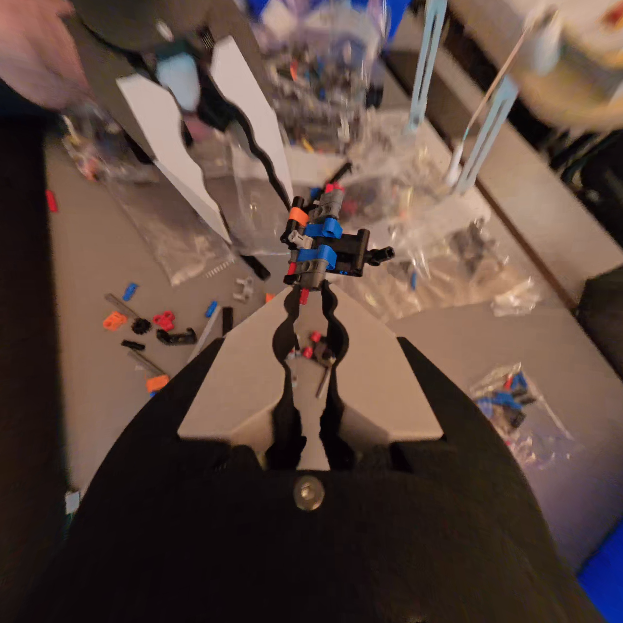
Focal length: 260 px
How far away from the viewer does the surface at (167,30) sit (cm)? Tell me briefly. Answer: About 14.7 centimeters from the camera.
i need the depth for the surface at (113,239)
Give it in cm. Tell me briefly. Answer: It's about 24.0 centimeters away.
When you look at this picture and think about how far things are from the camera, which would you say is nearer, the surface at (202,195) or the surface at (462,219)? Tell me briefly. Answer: Closer: the surface at (202,195)
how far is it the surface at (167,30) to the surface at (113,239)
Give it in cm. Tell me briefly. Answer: Straight line: 16.6 centimeters.
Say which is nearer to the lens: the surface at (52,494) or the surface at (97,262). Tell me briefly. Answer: The surface at (52,494).
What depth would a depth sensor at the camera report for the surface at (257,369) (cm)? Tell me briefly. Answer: The camera is 8.1 centimeters from the surface at (257,369).
